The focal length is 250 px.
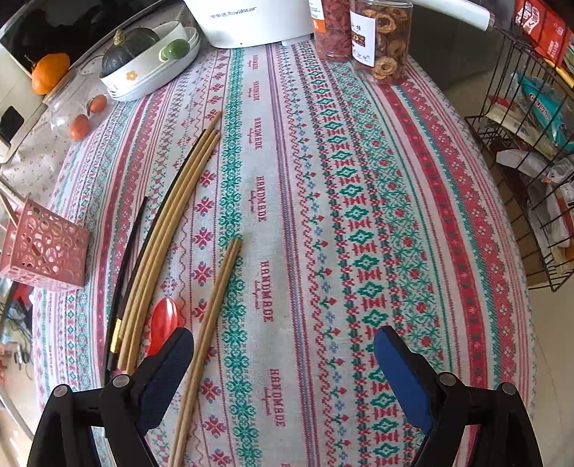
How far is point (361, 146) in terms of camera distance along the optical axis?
186 mm

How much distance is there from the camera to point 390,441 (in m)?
0.100

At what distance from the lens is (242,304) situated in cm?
15.7

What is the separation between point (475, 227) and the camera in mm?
140

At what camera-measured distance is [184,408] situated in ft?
0.428

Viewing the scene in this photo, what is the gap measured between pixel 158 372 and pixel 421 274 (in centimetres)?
15.3

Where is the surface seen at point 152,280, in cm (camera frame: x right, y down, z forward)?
(-10.7, 3.5, 17.2)

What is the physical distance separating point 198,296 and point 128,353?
0.085m

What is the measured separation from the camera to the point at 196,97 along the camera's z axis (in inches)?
9.94

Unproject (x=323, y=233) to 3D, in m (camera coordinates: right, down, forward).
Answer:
(0.024, 0.000, 0.163)

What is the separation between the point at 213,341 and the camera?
5.90 inches

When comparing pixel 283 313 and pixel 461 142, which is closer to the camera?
pixel 283 313

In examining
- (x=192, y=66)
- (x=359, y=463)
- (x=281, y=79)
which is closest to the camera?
(x=359, y=463)

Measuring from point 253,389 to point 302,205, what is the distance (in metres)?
0.129

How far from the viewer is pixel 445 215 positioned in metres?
0.150

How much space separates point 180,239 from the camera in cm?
18.5

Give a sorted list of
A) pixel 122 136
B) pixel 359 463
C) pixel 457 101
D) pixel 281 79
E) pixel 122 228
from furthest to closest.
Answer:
pixel 457 101 > pixel 122 136 > pixel 281 79 > pixel 122 228 > pixel 359 463

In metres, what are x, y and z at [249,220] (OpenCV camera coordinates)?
(-0.027, -0.009, 0.178)

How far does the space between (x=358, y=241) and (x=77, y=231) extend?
28.0 centimetres

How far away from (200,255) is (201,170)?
79mm

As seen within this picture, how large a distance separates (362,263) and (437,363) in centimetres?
8.2

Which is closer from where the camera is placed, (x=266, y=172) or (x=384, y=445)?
(x=384, y=445)

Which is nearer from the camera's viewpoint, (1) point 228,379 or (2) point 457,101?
(1) point 228,379
